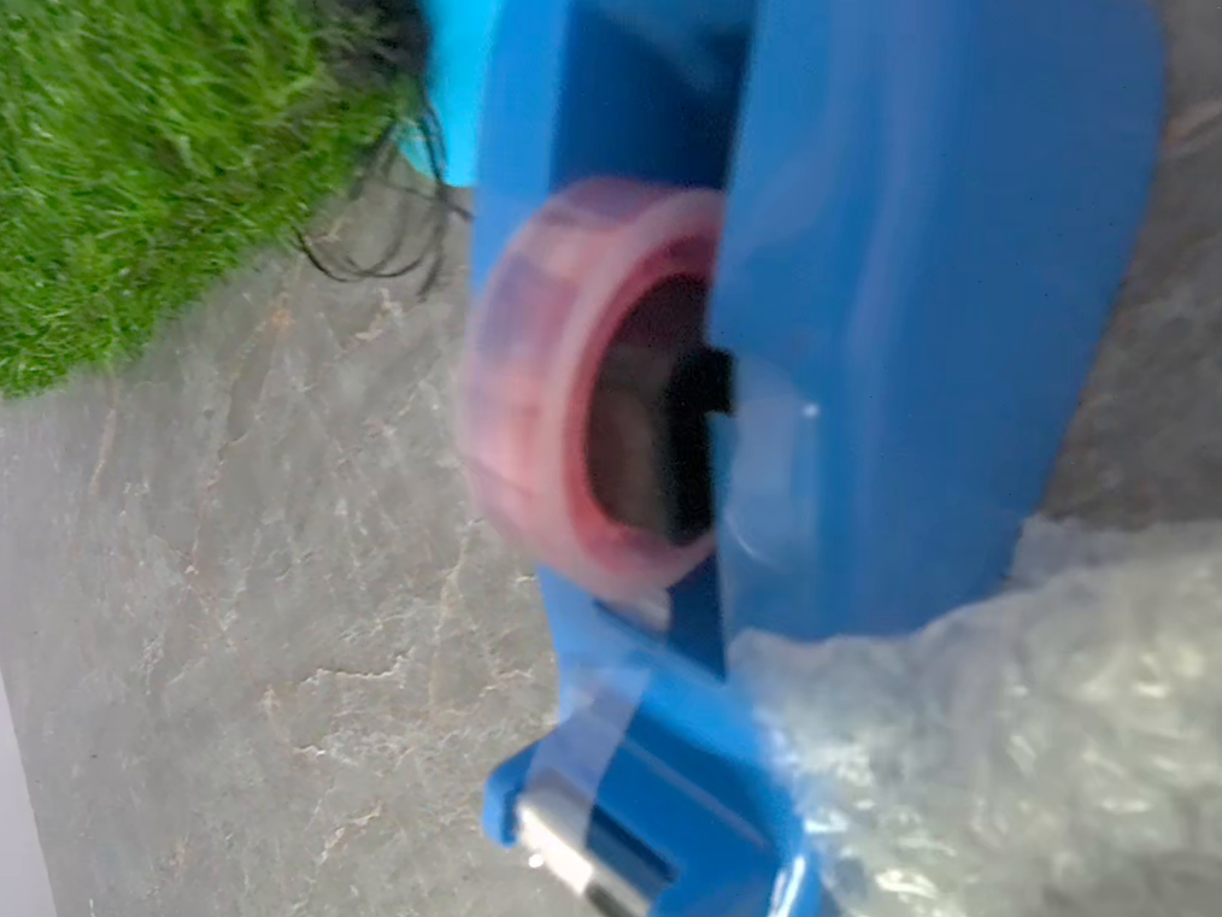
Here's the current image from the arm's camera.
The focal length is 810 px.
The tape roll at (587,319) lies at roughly 7.3 cm from the camera.
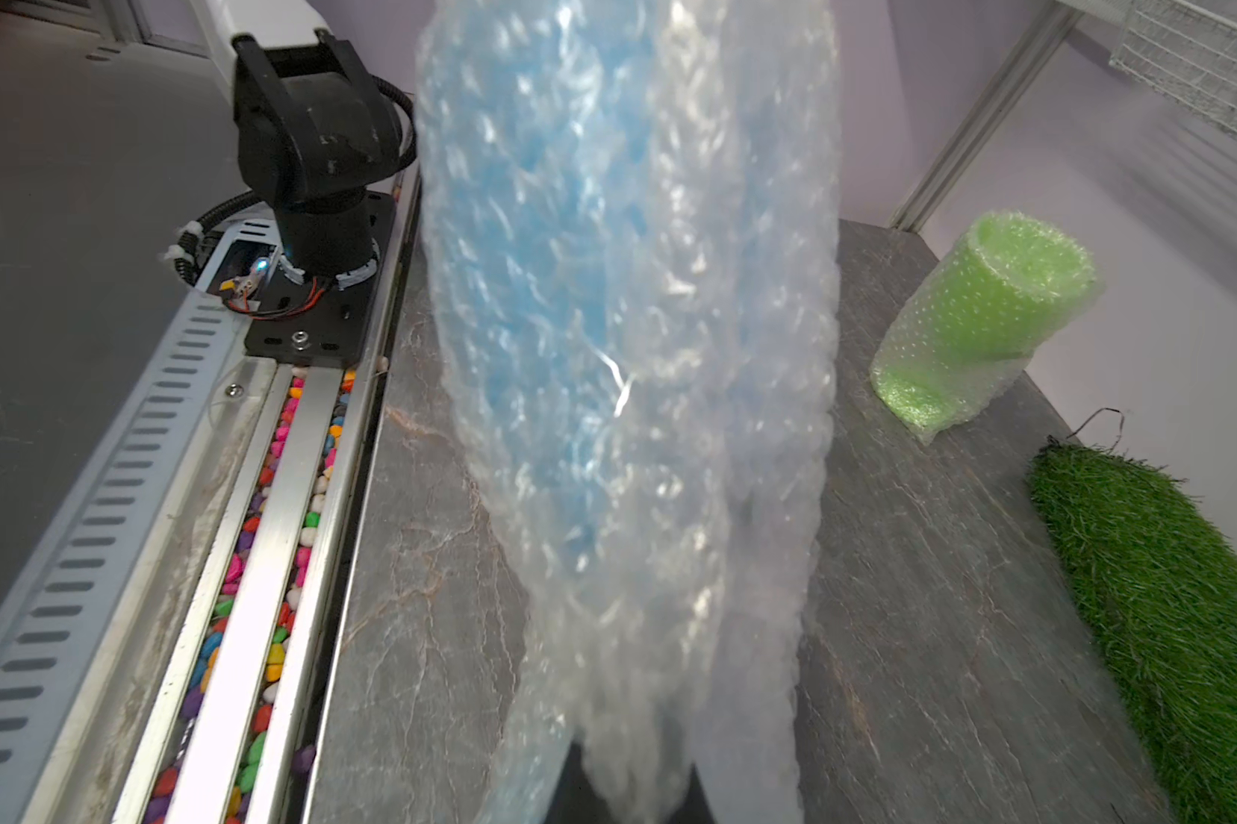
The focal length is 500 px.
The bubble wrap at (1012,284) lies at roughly 34.6 cm from the camera.
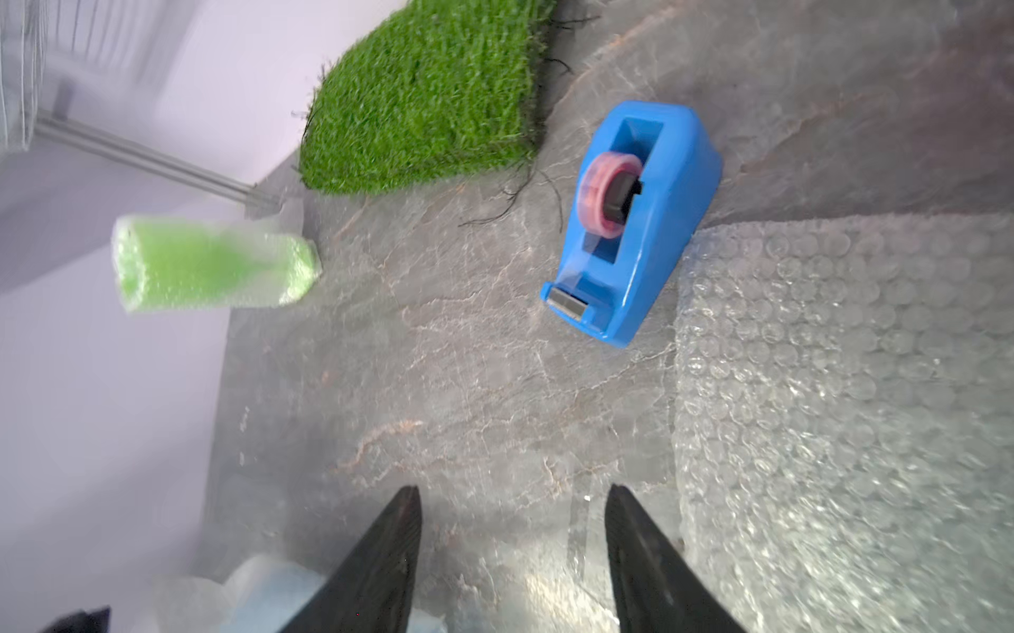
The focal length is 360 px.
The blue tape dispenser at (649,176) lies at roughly 17.1 cm from the camera.
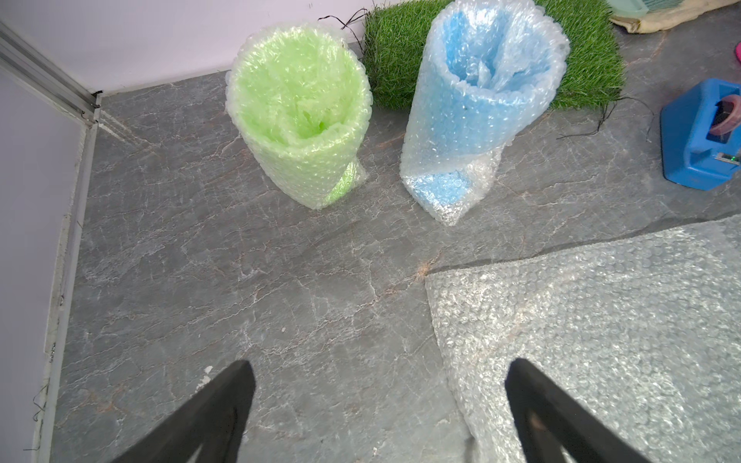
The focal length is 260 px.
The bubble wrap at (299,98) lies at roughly 19.8 cm from the camera.
